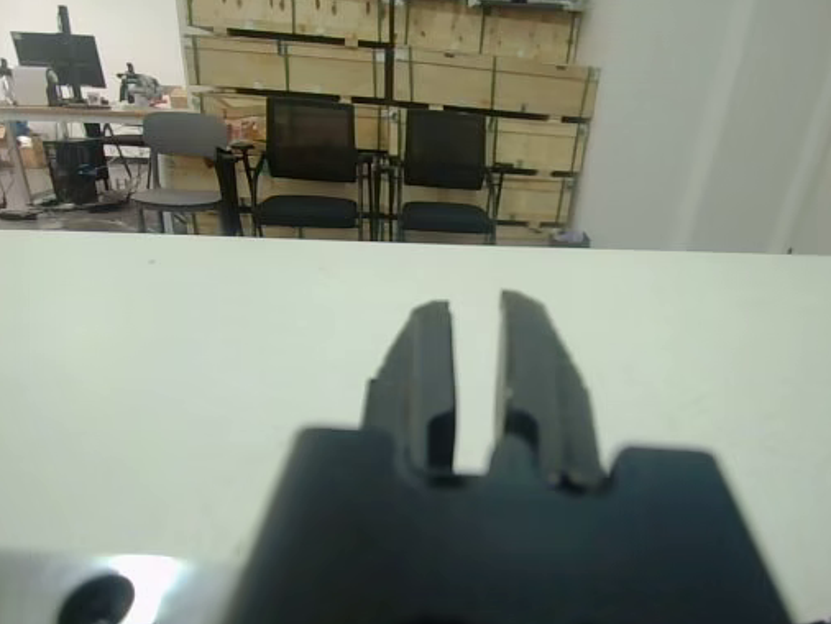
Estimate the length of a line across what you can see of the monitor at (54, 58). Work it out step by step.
True span ≈ 50.7 cm
Opposite edges: (18, 56), (99, 62)
Span in pixels = √((99 − 18)² + (62 − 56)²) = 81 px
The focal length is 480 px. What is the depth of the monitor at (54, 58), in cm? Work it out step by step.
Depth = focal length × true span ÷ span in pixels = 480 × 50.7 ÷ 81 = 300.4 cm
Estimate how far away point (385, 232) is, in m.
2.385
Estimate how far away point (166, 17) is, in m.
2.907
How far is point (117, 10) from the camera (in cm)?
288.4
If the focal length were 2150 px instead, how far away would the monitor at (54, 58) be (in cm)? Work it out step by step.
Depth = focal length × true span ÷ span in pixels = 2150 × 50.7 ÷ 81 = 1345.7 cm
